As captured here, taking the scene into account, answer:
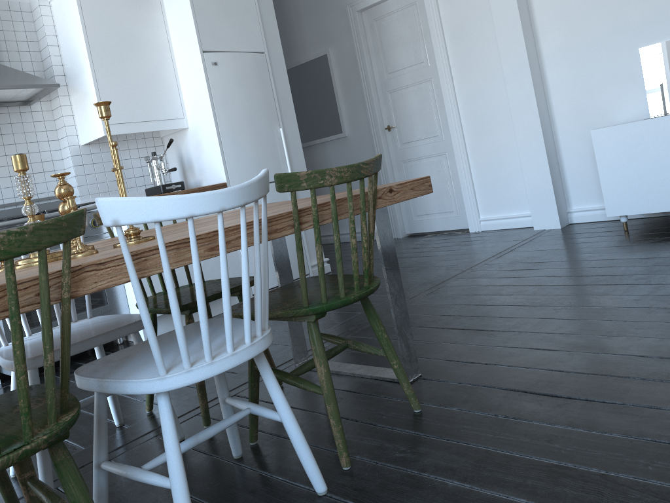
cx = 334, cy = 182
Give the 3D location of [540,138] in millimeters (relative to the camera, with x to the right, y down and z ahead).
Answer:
(1635, -352, 4592)

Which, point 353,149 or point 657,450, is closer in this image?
point 657,450

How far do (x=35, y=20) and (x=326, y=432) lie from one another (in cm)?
360

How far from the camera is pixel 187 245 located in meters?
1.34

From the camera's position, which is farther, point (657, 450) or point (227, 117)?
point (227, 117)

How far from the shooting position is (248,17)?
4.39m

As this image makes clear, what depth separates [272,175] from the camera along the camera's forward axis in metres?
4.32

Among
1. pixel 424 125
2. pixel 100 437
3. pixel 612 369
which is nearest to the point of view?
pixel 100 437

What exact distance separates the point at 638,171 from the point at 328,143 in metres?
3.36

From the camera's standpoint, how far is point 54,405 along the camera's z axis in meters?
1.07

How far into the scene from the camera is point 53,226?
106cm

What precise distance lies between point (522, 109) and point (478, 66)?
25.6 inches

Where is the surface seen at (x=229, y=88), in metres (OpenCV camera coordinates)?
(-0.76, -0.68, 4.14)

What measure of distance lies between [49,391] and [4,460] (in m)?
0.13

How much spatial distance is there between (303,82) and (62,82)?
298 cm

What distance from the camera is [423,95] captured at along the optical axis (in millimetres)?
5565

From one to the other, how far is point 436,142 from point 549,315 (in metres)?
3.18

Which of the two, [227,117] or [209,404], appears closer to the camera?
[209,404]

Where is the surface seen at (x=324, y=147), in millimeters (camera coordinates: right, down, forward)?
(-121, -401, 6478)

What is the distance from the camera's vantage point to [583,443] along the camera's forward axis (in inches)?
57.6

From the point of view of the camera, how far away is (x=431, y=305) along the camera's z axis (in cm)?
307

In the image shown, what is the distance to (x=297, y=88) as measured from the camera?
6.60m

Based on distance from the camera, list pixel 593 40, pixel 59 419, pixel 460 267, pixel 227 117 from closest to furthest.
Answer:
1. pixel 59 419
2. pixel 460 267
3. pixel 227 117
4. pixel 593 40
